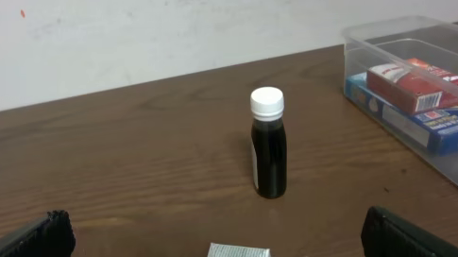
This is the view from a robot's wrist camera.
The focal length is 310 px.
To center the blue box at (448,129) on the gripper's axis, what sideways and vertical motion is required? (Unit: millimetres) Right by 231 millimetres, then down by 70 millimetres
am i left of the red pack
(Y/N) Y
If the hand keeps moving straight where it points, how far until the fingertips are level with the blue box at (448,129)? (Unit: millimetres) Around 189 millimetres
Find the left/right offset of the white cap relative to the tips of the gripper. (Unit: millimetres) Right by 52 millimetres
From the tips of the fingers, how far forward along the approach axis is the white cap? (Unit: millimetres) Around 187 millimetres
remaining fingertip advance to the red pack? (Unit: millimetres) Around 227 millimetres
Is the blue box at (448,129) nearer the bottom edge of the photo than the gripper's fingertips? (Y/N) N
